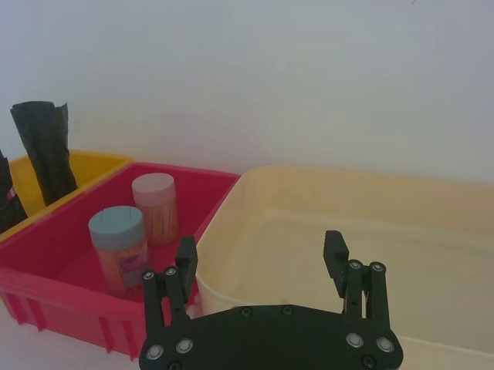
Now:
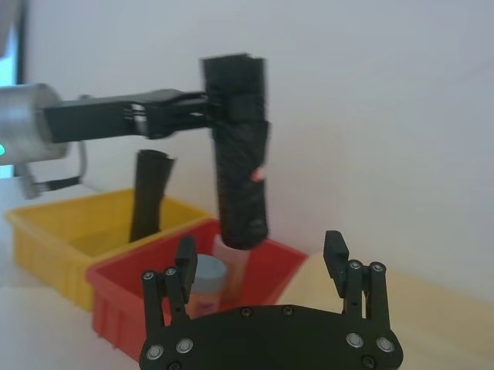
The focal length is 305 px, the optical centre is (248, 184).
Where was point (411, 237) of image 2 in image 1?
[341, 129]
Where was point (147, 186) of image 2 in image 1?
[41, 146]
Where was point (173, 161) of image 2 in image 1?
[62, 109]
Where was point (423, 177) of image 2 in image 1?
[341, 60]
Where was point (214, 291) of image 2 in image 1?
[136, 242]
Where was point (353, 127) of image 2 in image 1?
[256, 17]
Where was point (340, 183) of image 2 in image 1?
[257, 89]
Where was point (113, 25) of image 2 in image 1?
out of view
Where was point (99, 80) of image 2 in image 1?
out of view
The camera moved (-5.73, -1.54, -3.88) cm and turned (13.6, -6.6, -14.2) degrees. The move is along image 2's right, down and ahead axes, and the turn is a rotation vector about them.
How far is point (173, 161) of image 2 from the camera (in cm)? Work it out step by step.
Match in image 1: (62, 109)
Lens distortion: small
With the camera's turn undone = (62, 109) rotated by (-13.6, 6.6, 14.2) degrees = (126, 150)
Disparity in x = 126 - 173 = -47 px
Pixels from centre = 126 - 248 = -122 px
Depth = (focal length × move right - pixels from centre × move ahead) / disparity = (305 × (-5.73) - (-122) × (-3.88)) / (-47) = (-1747.65 - 473.36) / (-47) = -2221.01 / (-47) = 47.3 cm
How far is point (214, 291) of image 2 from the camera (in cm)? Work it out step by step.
Match in image 1: (136, 242)
Lens distortion: small
With the camera's turn undone = (136, 242) rotated by (-13.6, 6.6, 14.2) degrees = (148, 291)
Disparity in x = 148 - 214 = -66 px
Pixels from centre = 148 - 248 = -100 px
Depth = (focal length × move right - pixels from centre × move ahead) / disparity = (305 × (-5.73) - (-100) × (-3.88)) / (-66) = (-1747.65 - 388) / (-66) = -2135.65 / (-66) = 32.4 cm
